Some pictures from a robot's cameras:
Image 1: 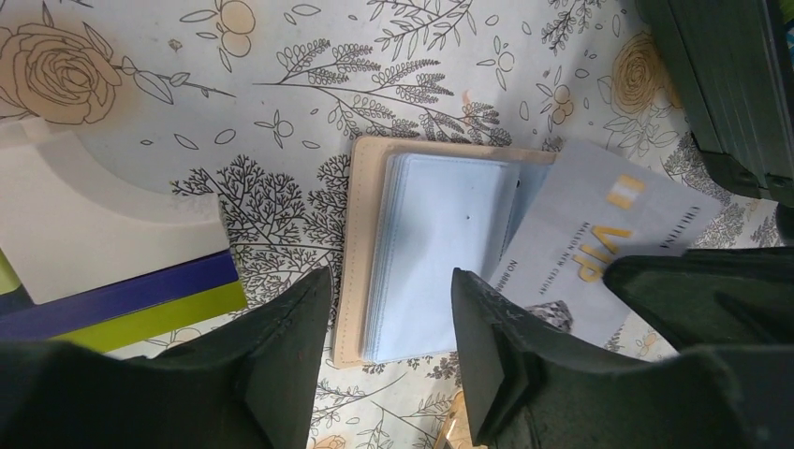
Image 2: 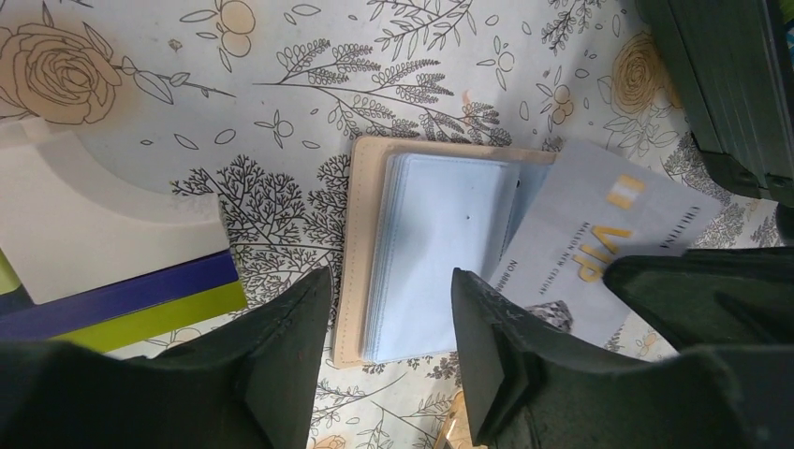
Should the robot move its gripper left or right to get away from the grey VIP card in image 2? left
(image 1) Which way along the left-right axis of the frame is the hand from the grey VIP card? left
